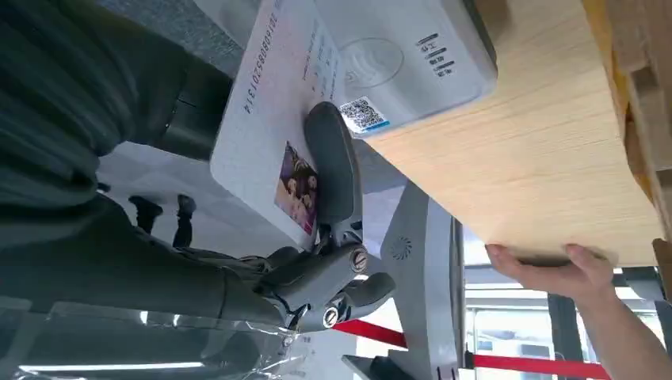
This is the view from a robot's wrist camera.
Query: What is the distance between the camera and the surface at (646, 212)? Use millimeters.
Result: 304 mm
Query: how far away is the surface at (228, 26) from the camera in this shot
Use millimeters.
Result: 139 mm
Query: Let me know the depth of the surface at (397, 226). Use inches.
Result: 54.7 in
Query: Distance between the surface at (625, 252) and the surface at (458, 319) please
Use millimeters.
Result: 1160 mm
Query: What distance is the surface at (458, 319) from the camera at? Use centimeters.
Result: 144.5 cm
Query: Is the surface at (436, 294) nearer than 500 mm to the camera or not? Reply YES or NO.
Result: NO
